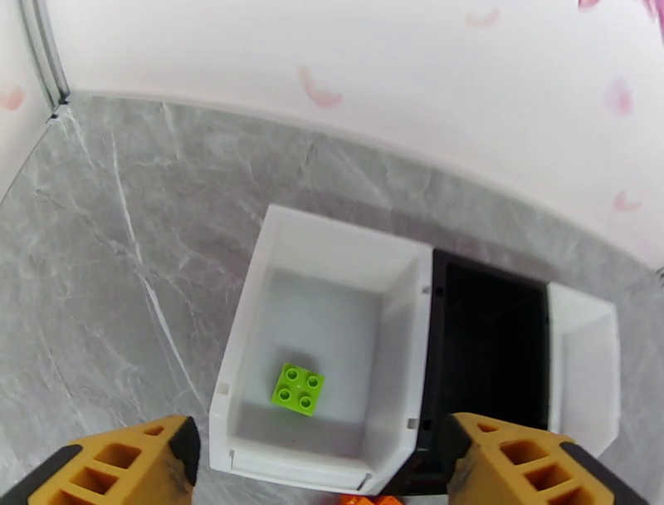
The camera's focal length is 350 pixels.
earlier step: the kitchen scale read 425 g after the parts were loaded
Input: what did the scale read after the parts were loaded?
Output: 425 g
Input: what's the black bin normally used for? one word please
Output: storage
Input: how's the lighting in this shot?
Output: bright and fairly even
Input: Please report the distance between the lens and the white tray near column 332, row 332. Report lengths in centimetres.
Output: 28.6 cm
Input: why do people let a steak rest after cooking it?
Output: resting helps the meat hold on to its juices when you cut it.
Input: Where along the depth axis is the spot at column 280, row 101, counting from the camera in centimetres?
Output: 38.0 cm
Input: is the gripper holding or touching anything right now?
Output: no, the jaws are open and there's nothing between them that they're gripping.
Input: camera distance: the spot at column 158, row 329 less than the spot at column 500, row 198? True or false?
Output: True
